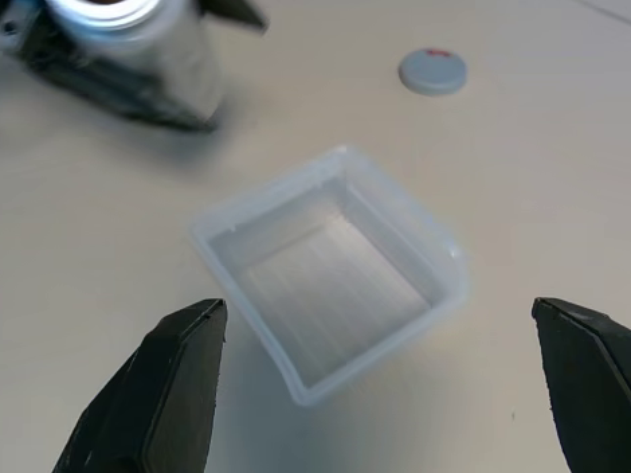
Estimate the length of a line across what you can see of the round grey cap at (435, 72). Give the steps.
Real size ≈ 5.1 cm
Opposite edges: (398, 72), (466, 72)
Size in the image = 466 - 398 = 68 px
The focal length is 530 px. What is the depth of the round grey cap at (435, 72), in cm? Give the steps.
Depth = focal length · real size / size in the image = 530 · 5.1 / 68 = 39.8 cm
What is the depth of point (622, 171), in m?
0.334
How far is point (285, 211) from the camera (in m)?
0.306
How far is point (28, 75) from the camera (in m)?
0.408
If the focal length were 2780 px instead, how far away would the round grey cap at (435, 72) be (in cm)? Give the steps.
Depth = focal length · real size / size in the image = 2780 · 5.1 / 68 = 208.5 cm
